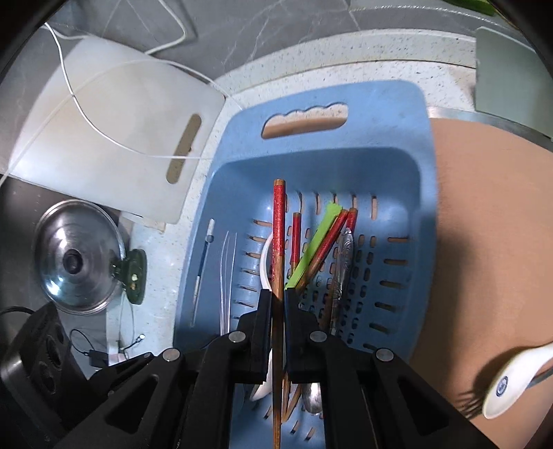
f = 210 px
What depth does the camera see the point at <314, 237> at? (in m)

About 0.183 meters.

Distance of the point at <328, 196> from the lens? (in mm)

About 185 millimeters.

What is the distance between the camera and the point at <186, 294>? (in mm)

About 175 millimeters.

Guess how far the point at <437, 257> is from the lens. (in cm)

About 12.0 centimeters.

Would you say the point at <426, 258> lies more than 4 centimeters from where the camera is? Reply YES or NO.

YES.

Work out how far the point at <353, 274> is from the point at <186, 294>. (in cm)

About 14.6 centimeters.

